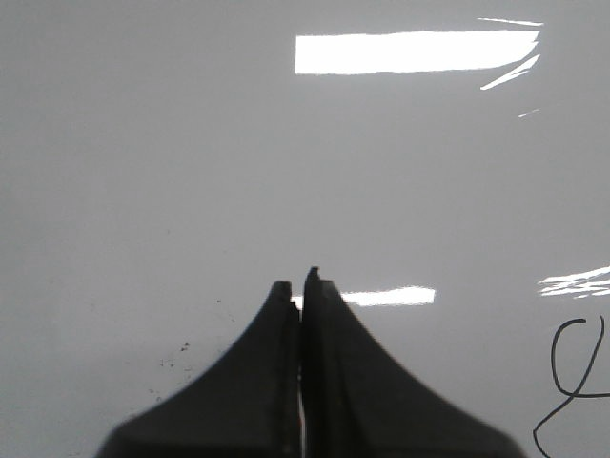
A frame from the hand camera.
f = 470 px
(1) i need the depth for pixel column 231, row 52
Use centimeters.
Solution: 41.6 centimeters
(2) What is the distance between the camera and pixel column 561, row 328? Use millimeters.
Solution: 394 millimeters
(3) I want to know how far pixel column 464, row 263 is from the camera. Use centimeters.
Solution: 39.9 centimeters
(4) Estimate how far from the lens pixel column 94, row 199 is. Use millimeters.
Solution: 382 millimeters
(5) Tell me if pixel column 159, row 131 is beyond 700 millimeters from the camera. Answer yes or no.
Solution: no
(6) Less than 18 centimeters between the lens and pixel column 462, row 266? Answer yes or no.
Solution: no
